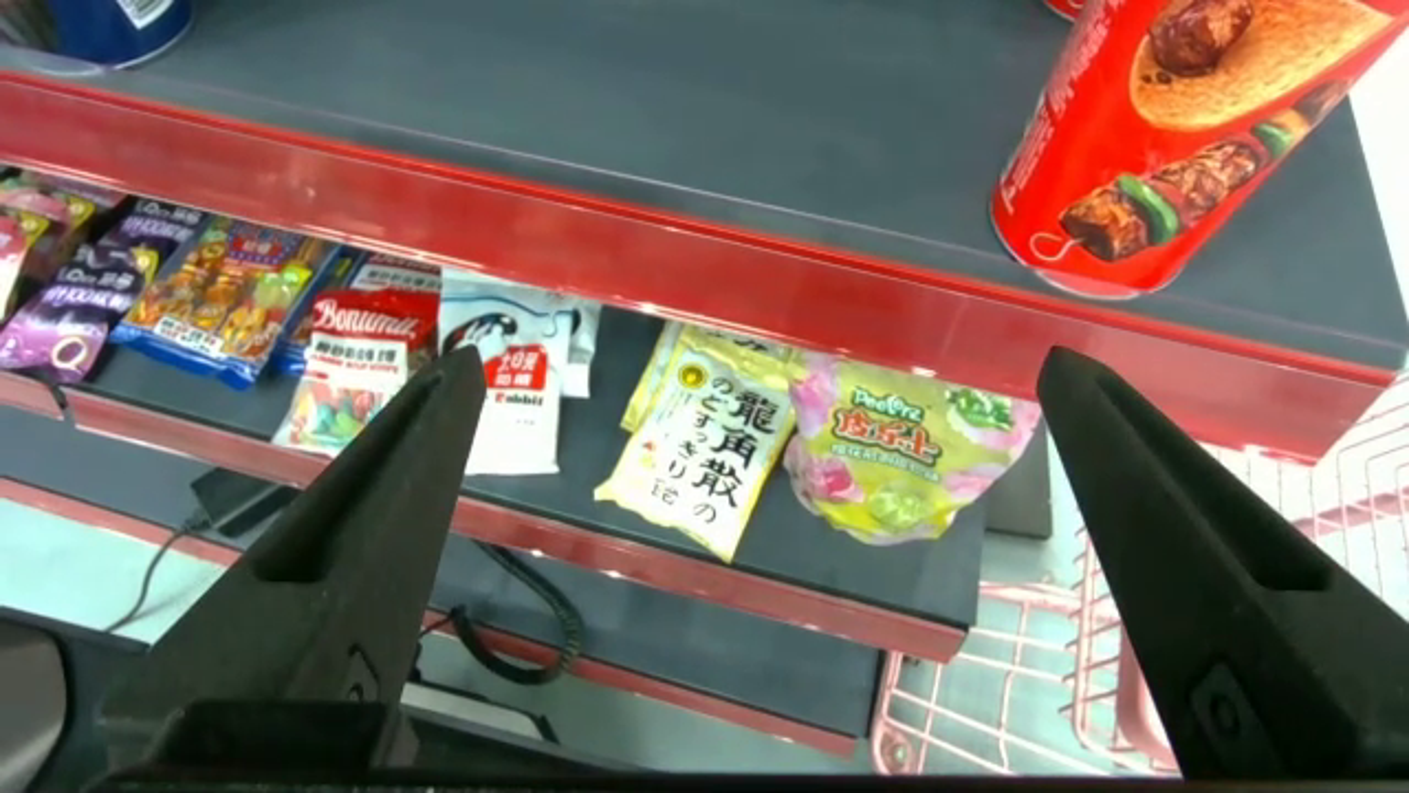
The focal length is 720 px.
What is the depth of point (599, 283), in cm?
26.8
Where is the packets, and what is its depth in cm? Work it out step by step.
Pixel: (727, 430)
Edges: (631, 399), (776, 463)
Apparent span = √((776 − 631)² + (463 − 399)²) = 158 px
Actual span ≈ 14.4 cm
Depth = focal length × actual span ÷ apparent span = 720 × 14.4 ÷ 158 = 65.6 cm
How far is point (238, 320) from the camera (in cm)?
68.6
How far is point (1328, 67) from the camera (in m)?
0.158
